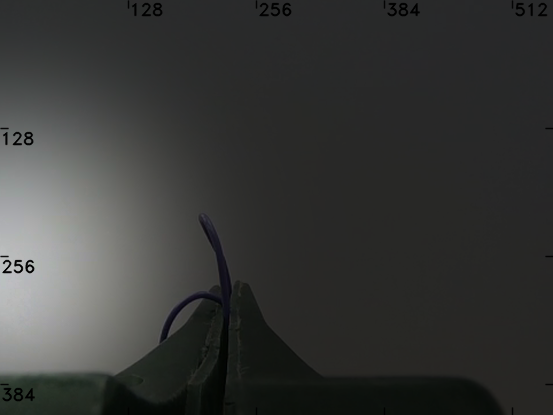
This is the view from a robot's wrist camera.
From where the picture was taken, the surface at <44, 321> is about 64.7 centimeters away.
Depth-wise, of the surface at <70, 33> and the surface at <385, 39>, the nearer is the surface at <385, 39>.
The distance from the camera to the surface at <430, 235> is 51.0 centimeters.
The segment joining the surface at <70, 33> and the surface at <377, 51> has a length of 37.2 centimeters.
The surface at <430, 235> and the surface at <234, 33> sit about 31.1 centimeters from each other.
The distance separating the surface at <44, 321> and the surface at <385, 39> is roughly 59.7 centimeters.
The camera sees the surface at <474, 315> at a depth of 51.6 centimeters.
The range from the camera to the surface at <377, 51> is 48.4 centimeters.
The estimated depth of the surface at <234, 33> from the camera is 51.1 centimeters.
